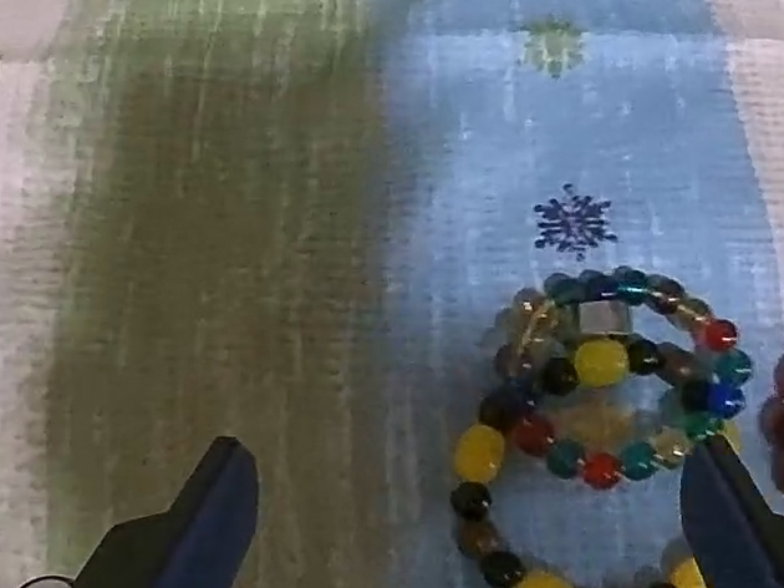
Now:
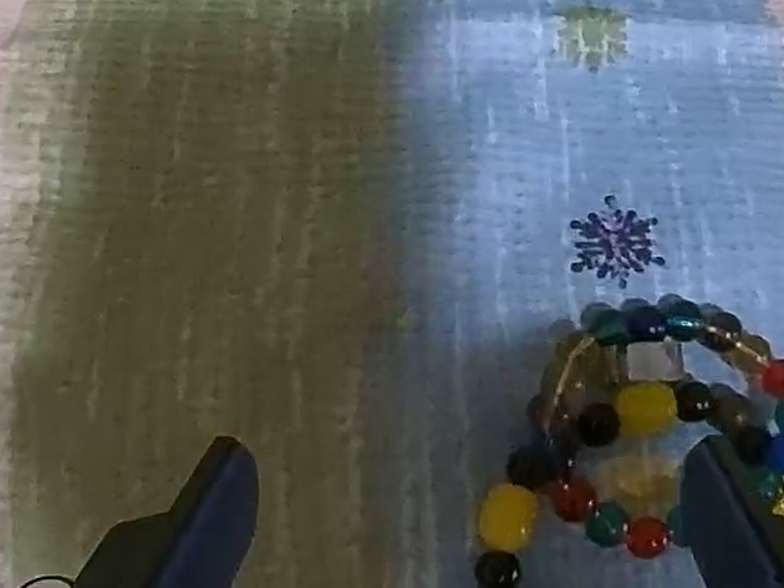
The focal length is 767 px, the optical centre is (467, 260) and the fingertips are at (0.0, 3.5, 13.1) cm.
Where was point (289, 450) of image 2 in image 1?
[289, 395]
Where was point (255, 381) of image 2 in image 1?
[261, 339]
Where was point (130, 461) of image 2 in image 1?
[154, 401]
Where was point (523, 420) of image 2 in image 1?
[492, 369]
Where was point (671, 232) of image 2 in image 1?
[622, 214]
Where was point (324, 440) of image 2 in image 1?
[319, 389]
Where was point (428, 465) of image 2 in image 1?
[409, 410]
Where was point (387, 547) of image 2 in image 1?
[374, 480]
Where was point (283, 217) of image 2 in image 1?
[286, 204]
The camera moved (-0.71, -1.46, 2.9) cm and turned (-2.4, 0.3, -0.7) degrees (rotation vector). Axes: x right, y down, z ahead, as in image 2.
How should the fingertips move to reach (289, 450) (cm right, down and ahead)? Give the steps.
Same point in image 1: (289, 395)
Lens distortion: small
Without the rotation = (289, 395) rotated by (2.4, -0.3, 0.7) degrees = (284, 360)
Shift in y = 360 - 450 = -90 px
Pixels from centre = 360 - 260 = 100 px
Depth = (focal length * move down - pixels from centre * move ahead) / shift = (767 * (-1.46) - 100 * 2.9) / (-90) = (-1119.82 - 290) / (-90) = -1409.82 / (-90) = 15.7 cm
Right of the camera ~ -3.8 cm
Down from the camera ~ 4.0 cm
From the fingertips = (right, down, depth) - fingertips = (-3.8, 4.0, 15.7) - (0.0, 3.5, 13.1) = (-3.8, 0.5, 2.6) cm
Between the fingers? no
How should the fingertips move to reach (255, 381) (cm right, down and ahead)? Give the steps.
Same point in image 1: (261, 339)
Lens distortion: small
Without the rotation = (261, 339) rotated by (2.4, -0.3, 0.7) degrees = (257, 304)
Shift in y = 304 - 381 = -77 px
Pixels from centre = 304 - 260 = 44 px
Depth = (focal length * move down - pixels from centre * move ahead) / shift = (767 * (-1.46) - 44 * 2.9) / (-77) = (-1119.82 - 127.6) / (-77) = -1247.42 / (-77) = 16.2 cm
Right of the camera ~ -4.6 cm
Down from the camera ~ 2.7 cm
From the fingertips = (right, down, depth) - fingertips = (-4.6, 2.7, 16.2) - (0.0, 3.5, 13.1) = (-4.6, -0.8, 3.1) cm
Between the fingers? no
